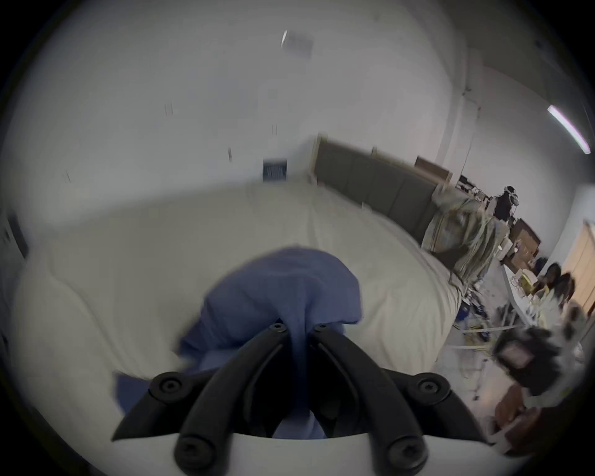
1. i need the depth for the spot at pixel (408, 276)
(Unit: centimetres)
Roughly 52.1 centimetres from the viewpoint.
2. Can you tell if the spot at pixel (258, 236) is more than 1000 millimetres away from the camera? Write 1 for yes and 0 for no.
0
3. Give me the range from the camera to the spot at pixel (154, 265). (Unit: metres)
The spot at pixel (154, 265) sits about 0.377 metres away.
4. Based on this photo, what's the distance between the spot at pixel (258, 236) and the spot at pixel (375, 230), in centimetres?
Roughly 47.6 centimetres in a straight line.
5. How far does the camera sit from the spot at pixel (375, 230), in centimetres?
70.3 centimetres or so.
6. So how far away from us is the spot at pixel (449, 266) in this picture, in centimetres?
It's about 55.8 centimetres away.
